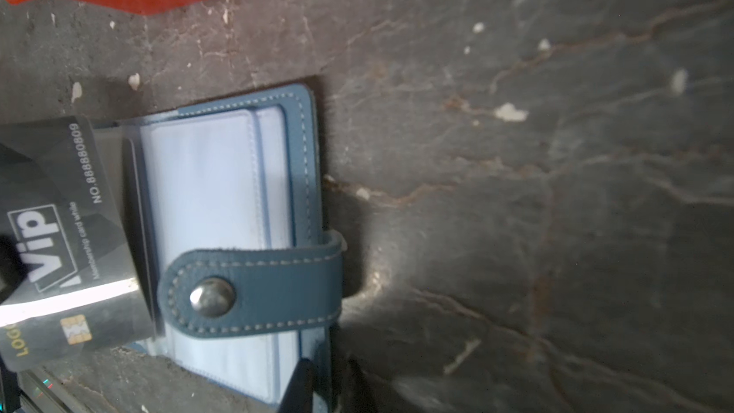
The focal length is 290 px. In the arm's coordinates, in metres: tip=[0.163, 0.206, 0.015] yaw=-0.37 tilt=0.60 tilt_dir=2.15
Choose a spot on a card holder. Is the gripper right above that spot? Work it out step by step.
Card holder: pixel (218, 197)
Going straight down, the gripper lands at: (325, 373)
Gap right in the picture ~ -0.040 m
Gap up in the picture ~ 0.052 m
Picture right, in the arm's axes = (cos(yaw), sin(yaw)) = (cos(-0.37), sin(-0.37)) = (0.932, -0.362)
Picture up, in the arm's axes = (-sin(yaw), cos(yaw)) = (0.362, 0.932)
Move = gap right * picture right + gap up * picture up = -0.040 * (0.932, -0.362) + 0.052 * (0.362, 0.932) = (-0.018, 0.063) m
New position = tip + move = (0.163, 0.206) + (-0.018, 0.063) = (0.145, 0.269) m
Length of the move = sqrt((-0.018)**2 + 0.063**2) = 0.066 m
Lined up (within 0.02 m)? 0.066 >= 0.02, so no
